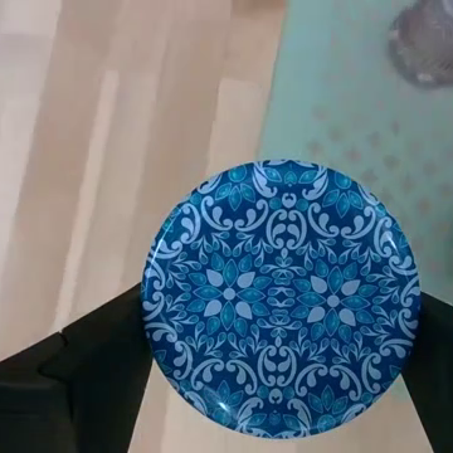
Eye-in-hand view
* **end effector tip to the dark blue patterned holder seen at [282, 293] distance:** 0.021 m
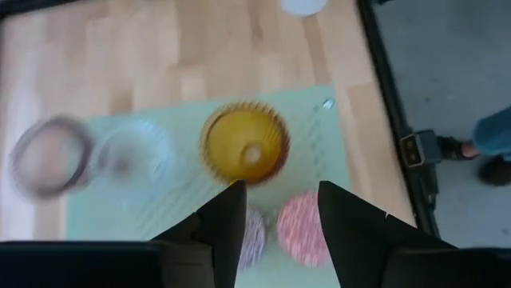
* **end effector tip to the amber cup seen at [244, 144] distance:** 0.090 m
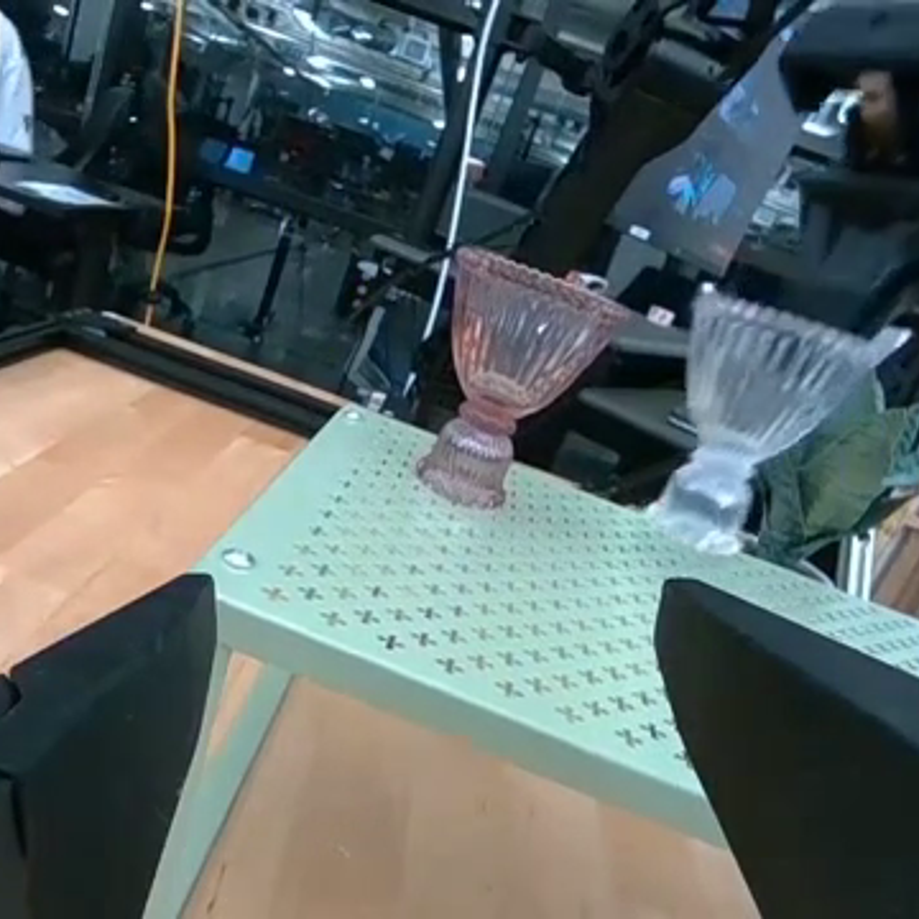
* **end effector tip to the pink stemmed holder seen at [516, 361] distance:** 0.204 m
